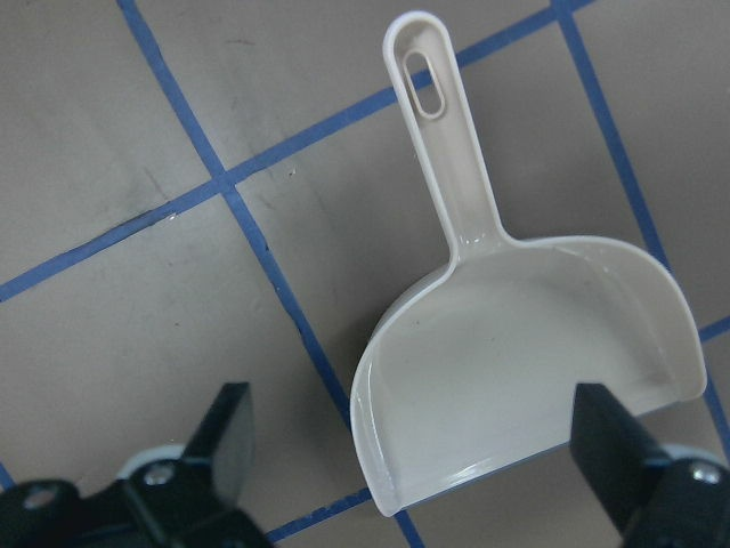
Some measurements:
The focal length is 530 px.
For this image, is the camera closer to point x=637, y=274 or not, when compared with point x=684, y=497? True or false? False.
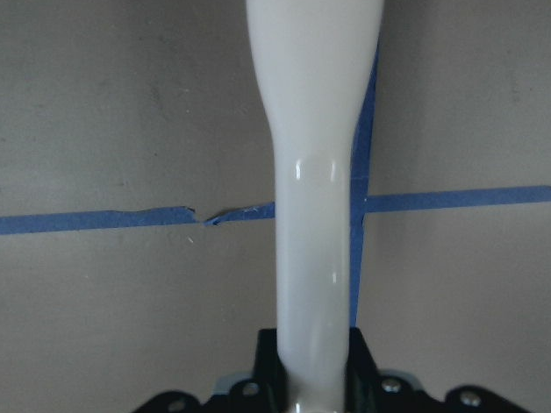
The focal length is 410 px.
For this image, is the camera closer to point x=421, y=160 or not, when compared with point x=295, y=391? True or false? False.
